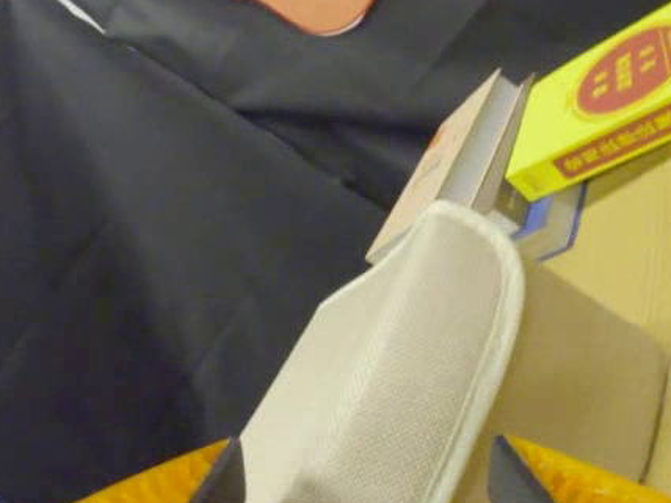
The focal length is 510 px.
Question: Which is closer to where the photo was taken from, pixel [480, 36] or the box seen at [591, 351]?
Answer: Between the box seen at [591, 351] and pixel [480, 36], the nearer to the camera turns out to be the box seen at [591, 351].

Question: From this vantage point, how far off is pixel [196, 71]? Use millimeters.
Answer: Measured from the camera, pixel [196, 71] is 1096 millimeters away.

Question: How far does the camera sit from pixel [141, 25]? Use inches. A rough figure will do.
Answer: The distance between the lens and pixel [141, 25] is 43 inches.

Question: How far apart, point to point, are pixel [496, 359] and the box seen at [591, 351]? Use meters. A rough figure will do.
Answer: The Euclidean distance from pixel [496, 359] to the box seen at [591, 351] measures 0.06 meters.

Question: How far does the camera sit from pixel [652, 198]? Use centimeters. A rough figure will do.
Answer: The range from the camera to pixel [652, 198] is 34 centimeters.

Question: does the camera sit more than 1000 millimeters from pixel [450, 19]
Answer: no

